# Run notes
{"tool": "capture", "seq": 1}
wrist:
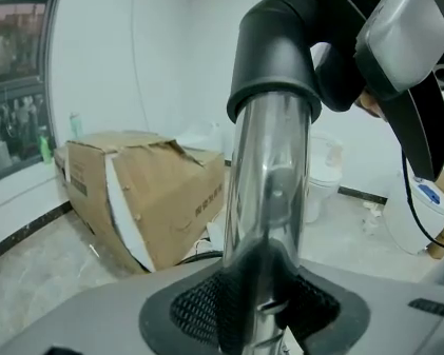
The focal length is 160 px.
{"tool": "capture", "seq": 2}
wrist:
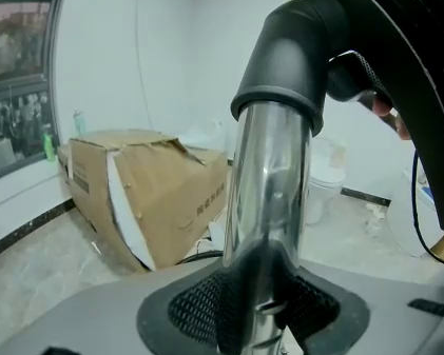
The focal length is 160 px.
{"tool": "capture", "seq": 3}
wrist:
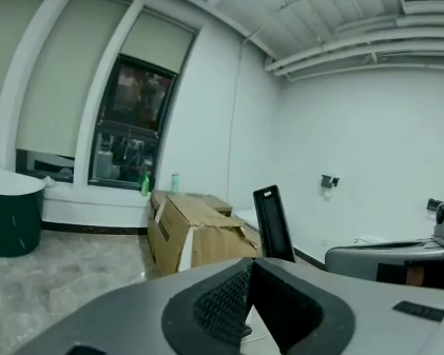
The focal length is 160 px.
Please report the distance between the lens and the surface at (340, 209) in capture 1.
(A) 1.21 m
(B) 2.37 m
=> A
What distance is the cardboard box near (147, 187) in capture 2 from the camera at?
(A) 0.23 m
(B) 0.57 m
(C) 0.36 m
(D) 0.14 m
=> B
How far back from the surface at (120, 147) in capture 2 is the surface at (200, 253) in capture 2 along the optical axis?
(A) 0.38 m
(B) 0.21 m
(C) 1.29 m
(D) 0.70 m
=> A
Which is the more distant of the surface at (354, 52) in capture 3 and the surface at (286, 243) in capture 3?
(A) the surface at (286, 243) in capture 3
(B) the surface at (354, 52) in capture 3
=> B
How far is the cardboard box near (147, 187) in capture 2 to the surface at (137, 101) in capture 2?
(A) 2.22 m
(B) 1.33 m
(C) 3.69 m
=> B
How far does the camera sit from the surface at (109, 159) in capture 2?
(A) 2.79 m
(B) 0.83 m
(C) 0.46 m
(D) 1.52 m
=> C
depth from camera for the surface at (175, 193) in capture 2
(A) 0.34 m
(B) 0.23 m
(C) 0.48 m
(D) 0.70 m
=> D
